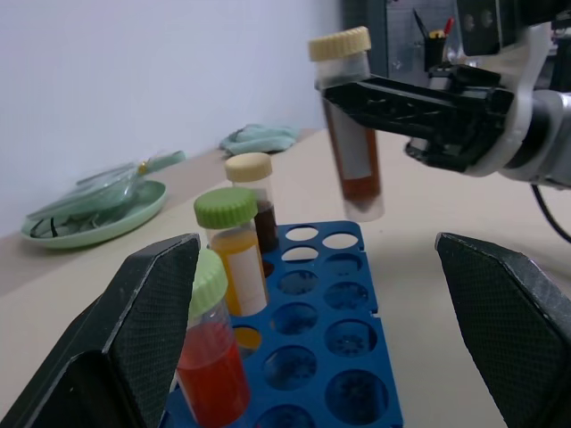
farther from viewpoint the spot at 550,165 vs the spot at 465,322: the spot at 550,165
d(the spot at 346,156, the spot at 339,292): 3.4 inches
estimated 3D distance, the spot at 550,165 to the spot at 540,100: 1.6 inches
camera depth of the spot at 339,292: 9.0 inches
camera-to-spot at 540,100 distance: 8.4 inches
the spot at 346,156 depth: 8.4 inches
